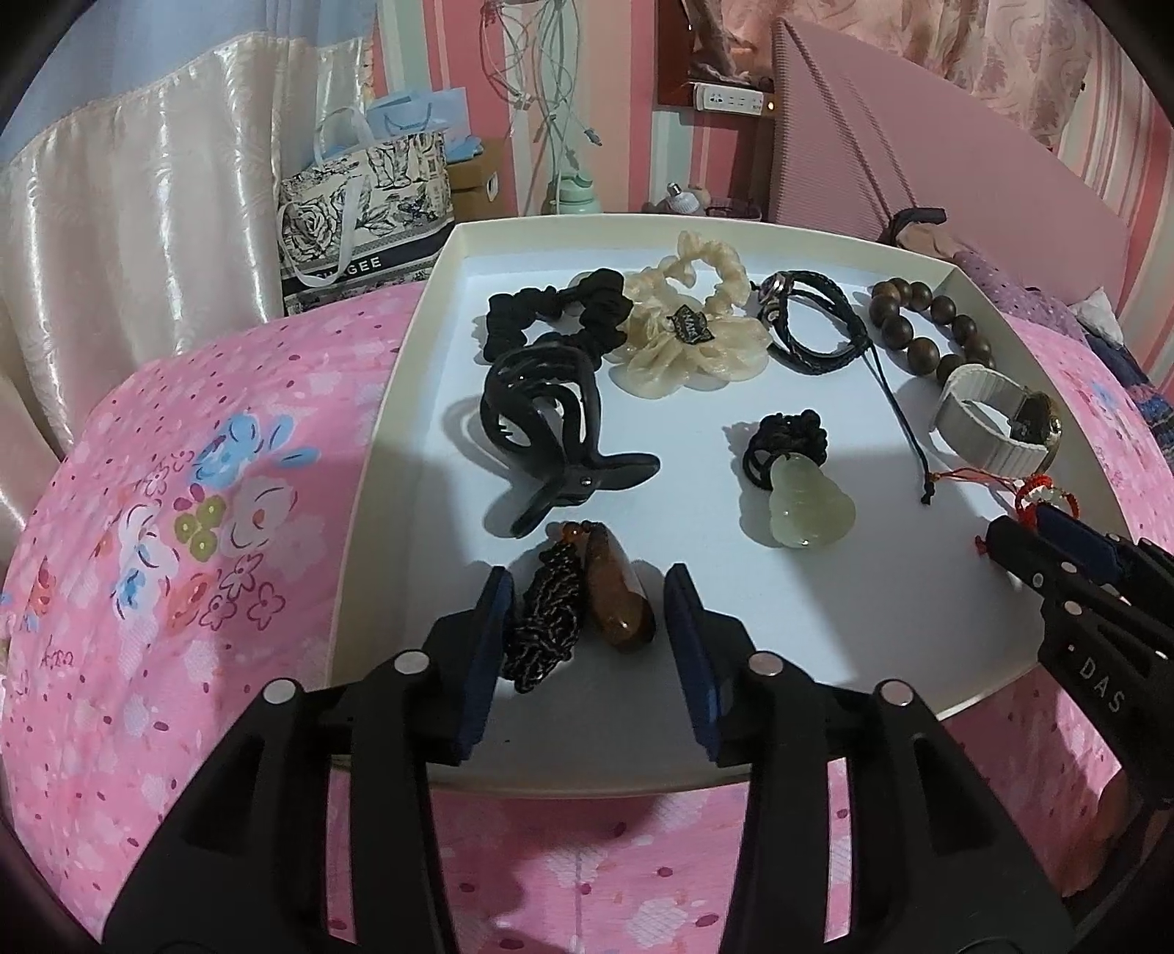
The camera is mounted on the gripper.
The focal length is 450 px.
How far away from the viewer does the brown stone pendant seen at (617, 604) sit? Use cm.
The depth is 11.0 cm.

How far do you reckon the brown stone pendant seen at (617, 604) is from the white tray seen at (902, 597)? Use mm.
Close to 101 mm.

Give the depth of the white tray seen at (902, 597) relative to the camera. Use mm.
122 mm, roughly.

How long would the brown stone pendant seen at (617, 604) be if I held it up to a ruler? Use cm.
3.8 cm end to end.

